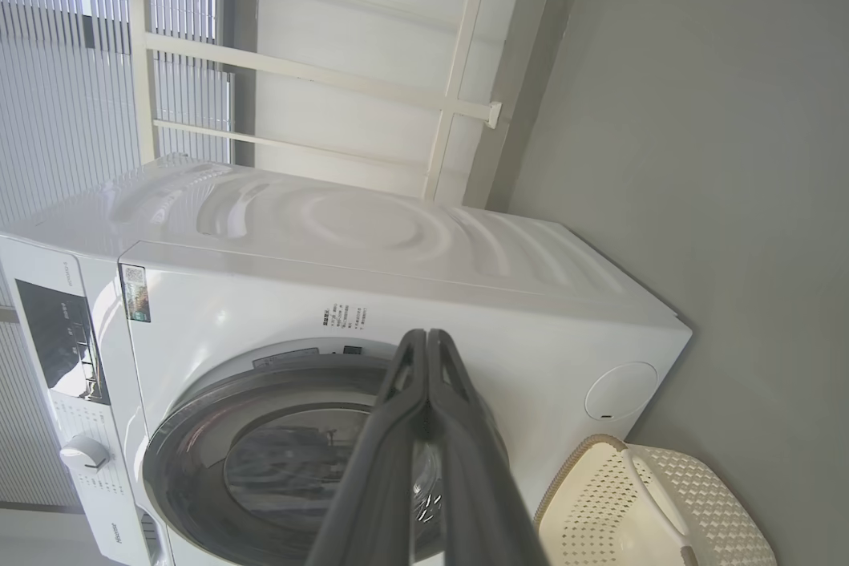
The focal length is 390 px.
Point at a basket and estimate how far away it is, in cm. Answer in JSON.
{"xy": [678, 528], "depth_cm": 36.6}
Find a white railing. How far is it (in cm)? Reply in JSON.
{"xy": [147, 42], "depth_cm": 91.7}
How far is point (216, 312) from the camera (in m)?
0.401
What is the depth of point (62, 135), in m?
1.073
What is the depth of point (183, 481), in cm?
46.7
